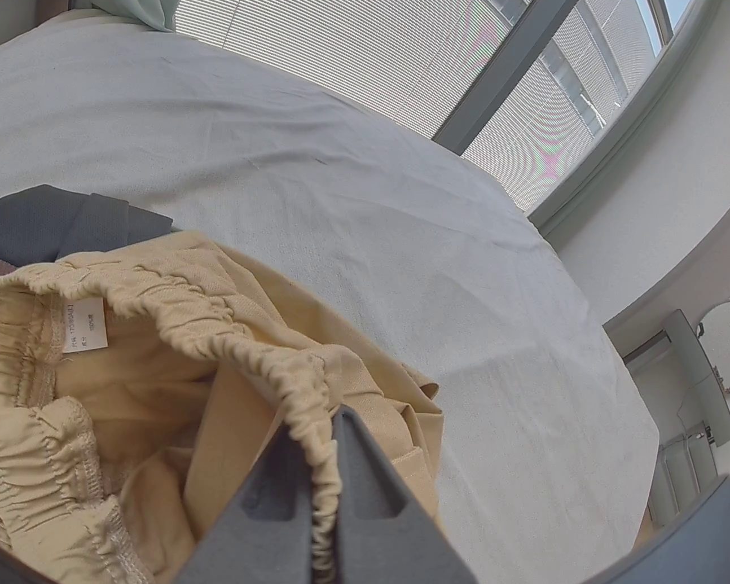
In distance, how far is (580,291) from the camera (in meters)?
1.097

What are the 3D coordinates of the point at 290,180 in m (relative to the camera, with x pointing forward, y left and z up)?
(0.371, 0.099, 0.152)

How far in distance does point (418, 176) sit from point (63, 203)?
714 millimetres

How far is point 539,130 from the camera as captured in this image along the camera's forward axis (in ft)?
4.447

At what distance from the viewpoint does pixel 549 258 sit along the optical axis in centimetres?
107.0

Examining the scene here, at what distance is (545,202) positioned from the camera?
1749 millimetres

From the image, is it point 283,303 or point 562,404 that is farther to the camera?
point 562,404

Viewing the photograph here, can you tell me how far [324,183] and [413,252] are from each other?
0.172 meters

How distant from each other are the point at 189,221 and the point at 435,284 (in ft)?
1.082

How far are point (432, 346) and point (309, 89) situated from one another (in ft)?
2.628

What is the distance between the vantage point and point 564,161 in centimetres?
161.2

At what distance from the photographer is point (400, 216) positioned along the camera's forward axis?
1.628 feet

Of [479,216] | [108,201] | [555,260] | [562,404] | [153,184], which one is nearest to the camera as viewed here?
[108,201]

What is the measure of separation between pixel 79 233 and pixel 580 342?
3.085ft

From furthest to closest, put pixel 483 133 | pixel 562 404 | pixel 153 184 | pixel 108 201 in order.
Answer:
pixel 483 133 → pixel 562 404 → pixel 153 184 → pixel 108 201

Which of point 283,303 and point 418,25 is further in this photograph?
point 418,25

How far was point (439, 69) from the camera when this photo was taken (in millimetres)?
1049

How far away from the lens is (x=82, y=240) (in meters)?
0.122

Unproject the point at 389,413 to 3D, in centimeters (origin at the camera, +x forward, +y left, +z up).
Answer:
(12.7, -1.2, -5.4)

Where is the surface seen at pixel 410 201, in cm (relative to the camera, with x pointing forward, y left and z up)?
(56.5, -9.3, 17.7)

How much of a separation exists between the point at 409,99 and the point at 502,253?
87.0 centimetres

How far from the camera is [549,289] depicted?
0.794m

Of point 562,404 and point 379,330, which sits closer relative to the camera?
point 379,330
